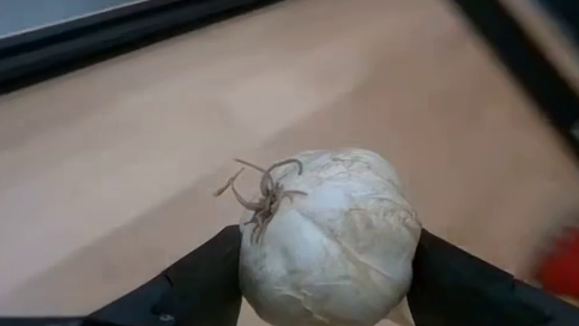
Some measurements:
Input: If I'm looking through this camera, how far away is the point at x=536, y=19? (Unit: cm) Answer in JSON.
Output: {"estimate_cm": 52.1}
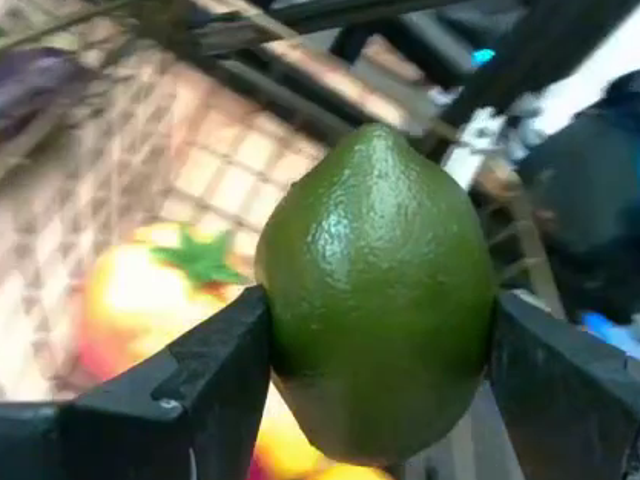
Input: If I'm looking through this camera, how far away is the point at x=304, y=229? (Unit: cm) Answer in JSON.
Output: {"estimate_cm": 9.6}
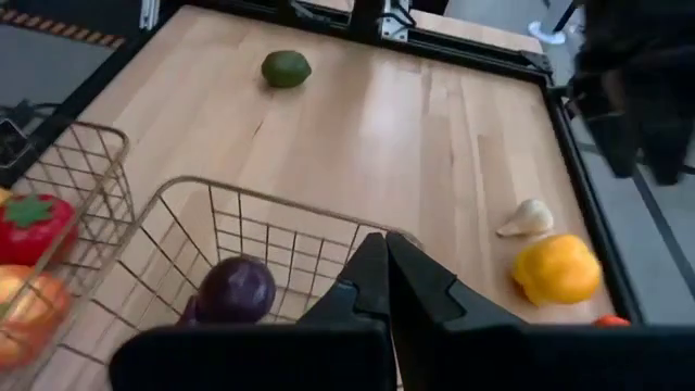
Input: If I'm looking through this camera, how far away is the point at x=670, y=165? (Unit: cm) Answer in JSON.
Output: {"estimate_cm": 22.0}
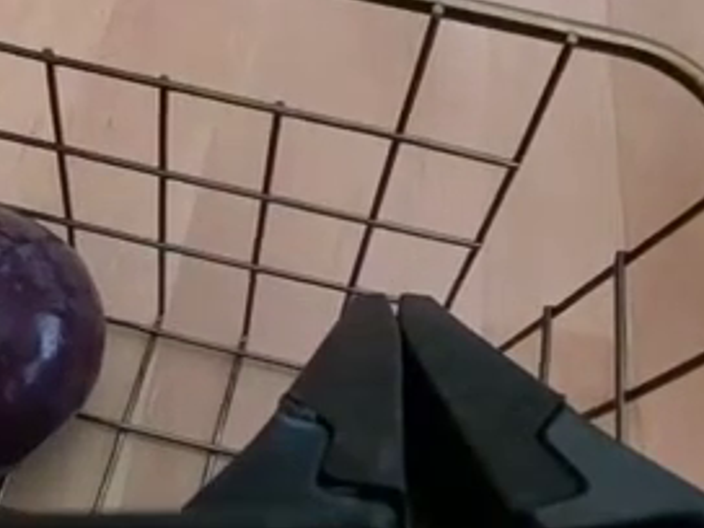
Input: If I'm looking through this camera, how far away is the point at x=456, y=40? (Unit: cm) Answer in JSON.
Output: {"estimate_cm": 31.9}
